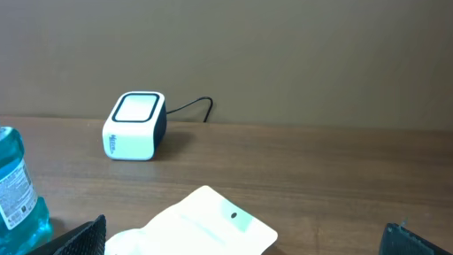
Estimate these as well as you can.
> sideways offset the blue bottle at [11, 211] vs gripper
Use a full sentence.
Centering the tool tip on the blue bottle at [11, 211] calls for a sideways translation of 239 mm left.
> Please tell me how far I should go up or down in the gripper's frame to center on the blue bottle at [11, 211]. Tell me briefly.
Move the gripper 126 mm down.
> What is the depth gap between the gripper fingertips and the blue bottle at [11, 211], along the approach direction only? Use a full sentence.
For the fingertips to be even with the blue bottle at [11, 211], the arm must advance 159 mm.
